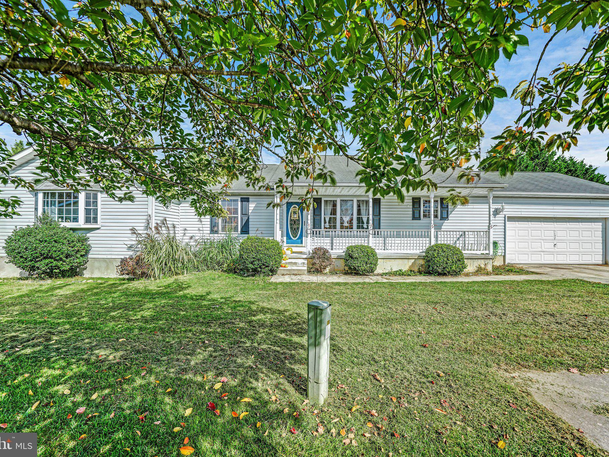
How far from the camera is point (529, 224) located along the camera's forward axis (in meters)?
12.6

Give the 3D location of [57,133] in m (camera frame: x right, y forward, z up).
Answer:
(-2.79, 2.95, 1.08)

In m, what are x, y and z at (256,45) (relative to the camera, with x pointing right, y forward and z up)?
(-0.31, 1.67, 1.17)

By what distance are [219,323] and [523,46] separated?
5278 millimetres

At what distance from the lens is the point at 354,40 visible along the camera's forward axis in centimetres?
179

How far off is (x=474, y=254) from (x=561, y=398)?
9.60 meters

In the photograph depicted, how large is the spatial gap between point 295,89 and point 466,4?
1.25 metres

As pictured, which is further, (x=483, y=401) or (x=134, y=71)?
(x=483, y=401)

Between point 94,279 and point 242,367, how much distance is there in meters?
9.62

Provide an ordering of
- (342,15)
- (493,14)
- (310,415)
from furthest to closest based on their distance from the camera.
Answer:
(310,415)
(342,15)
(493,14)

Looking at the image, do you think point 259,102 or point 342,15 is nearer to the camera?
point 342,15

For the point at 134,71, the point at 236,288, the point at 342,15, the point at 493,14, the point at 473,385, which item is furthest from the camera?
the point at 236,288

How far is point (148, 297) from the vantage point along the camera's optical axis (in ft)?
22.3

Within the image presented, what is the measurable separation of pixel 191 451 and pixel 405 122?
10.8 ft

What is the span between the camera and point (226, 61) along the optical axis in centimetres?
323

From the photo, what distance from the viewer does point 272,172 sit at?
1420cm

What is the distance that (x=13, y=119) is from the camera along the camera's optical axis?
2333mm

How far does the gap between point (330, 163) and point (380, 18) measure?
1104cm

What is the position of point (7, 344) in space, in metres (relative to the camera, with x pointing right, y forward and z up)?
(-4.52, 3.99, -1.76)

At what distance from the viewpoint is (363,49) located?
2.24 metres

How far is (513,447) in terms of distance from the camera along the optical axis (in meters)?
2.13

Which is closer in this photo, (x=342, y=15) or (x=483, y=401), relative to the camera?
(x=342, y=15)

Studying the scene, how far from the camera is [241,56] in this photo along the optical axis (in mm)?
2129
